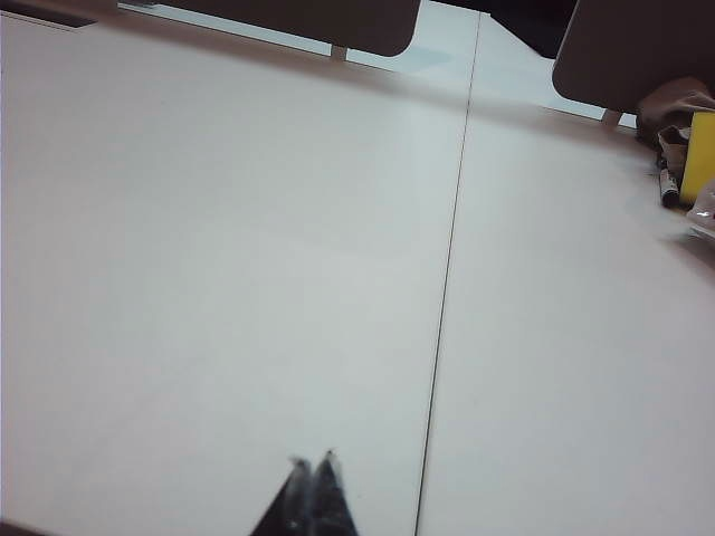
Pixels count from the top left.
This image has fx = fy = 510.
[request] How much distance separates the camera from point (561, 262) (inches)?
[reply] 16.0 inches
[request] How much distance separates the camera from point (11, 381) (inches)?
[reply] 9.3 inches
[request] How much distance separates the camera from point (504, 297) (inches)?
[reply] 14.0 inches
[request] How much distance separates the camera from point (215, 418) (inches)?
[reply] 9.4 inches
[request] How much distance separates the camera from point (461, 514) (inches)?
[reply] 8.7 inches
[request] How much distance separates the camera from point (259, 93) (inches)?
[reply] 23.3 inches
